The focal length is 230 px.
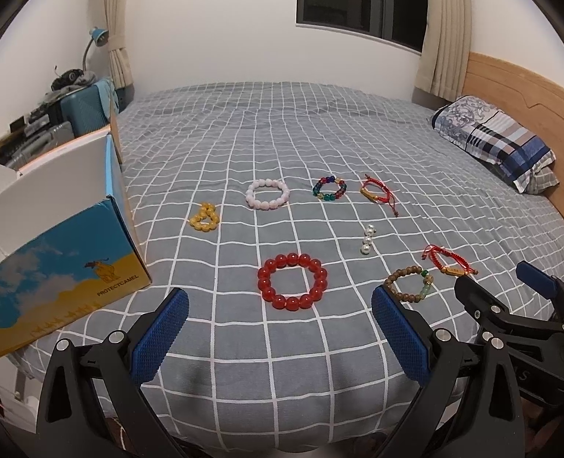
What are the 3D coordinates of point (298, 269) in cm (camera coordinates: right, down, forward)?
(1.9, 4.5, 24.8)

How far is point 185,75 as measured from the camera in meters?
0.954

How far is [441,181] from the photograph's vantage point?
1.449ft

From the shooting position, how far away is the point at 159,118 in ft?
2.521

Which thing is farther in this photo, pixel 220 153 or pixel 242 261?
pixel 220 153

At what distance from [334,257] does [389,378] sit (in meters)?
0.151

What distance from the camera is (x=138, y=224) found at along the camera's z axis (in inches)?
11.02

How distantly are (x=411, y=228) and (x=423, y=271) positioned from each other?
9.2cm

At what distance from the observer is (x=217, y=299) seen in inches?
8.14

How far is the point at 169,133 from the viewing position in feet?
2.030

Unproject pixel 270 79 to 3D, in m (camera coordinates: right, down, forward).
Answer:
(-0.061, -0.812, 1.036)

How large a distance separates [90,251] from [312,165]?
0.393 m

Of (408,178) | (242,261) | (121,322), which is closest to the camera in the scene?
(121,322)

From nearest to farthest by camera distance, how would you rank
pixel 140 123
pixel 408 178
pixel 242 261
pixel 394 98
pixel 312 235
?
pixel 242 261 < pixel 312 235 < pixel 408 178 < pixel 140 123 < pixel 394 98

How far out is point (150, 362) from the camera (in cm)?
6.3

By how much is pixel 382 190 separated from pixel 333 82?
3.349 ft

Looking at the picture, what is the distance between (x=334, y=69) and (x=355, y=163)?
36.65 inches

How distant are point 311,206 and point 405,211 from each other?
0.162m

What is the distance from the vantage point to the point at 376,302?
104 mm

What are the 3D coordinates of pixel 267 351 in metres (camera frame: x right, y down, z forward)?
(-0.012, 0.103, 0.170)

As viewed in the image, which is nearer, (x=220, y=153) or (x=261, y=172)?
(x=261, y=172)

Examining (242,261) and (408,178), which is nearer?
(242,261)

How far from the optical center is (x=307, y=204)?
0.332m
